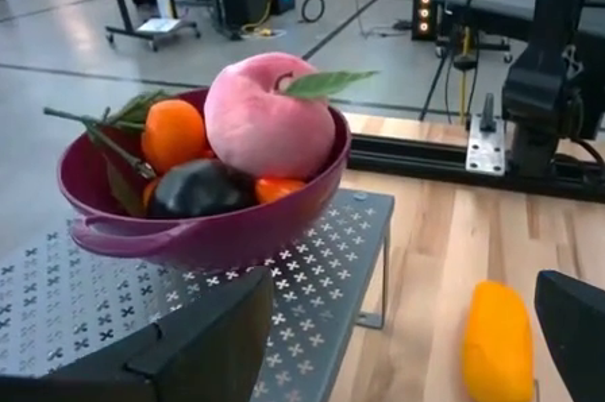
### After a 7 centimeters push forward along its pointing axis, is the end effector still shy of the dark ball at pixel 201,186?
yes

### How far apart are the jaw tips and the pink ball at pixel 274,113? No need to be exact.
14 centimeters

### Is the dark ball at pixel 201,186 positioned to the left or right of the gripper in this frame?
left

